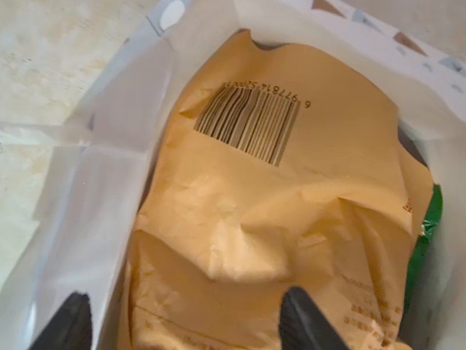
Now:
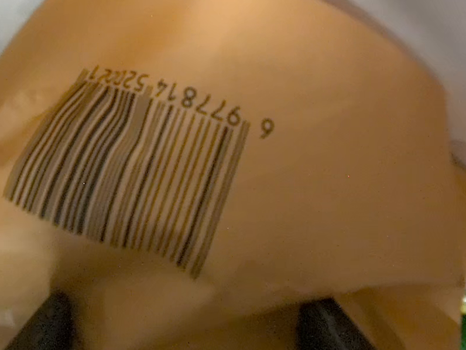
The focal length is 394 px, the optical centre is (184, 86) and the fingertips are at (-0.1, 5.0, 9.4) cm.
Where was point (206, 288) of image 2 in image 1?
[287, 175]
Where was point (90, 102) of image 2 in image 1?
[230, 94]
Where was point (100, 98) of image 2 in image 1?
[234, 92]
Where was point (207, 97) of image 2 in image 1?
[283, 90]
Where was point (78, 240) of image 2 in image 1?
[227, 146]
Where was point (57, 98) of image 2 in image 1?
[214, 92]
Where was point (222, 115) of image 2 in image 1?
[289, 97]
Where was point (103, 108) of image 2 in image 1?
[236, 96]
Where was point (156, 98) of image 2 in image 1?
[261, 90]
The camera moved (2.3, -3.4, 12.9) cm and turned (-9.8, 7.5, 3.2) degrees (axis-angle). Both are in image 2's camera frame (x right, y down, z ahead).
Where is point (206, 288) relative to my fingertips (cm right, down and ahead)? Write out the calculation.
Same point in image 1: (287, 175)
Lens distortion: small
With the camera's turn undone = (287, 175) rotated by (9.8, -7.5, -3.2) degrees = (234, 101)
Parallax in y = 101 - 288 = -187 px
Pixels from centre = 101 - 86 = 15 px
Depth = (focal length × move down - pixels from centre × move ahead) / parallax = (394 × (-3.4) - 15 × 12.9) / (-187) = (-1339.6 - 193.5) / (-187) = -1533.1 / (-187) = 8.2 cm
Right of the camera ≈ 0.5 cm
Down from the camera ≈ 3.9 cm
Offset = (right, down, depth) - fingertips = (0.5, 3.9, 8.2) - (-0.1, 5.0, 9.4) = (0.6, -1.1, -1.2) cm
Between the fingers? maybe
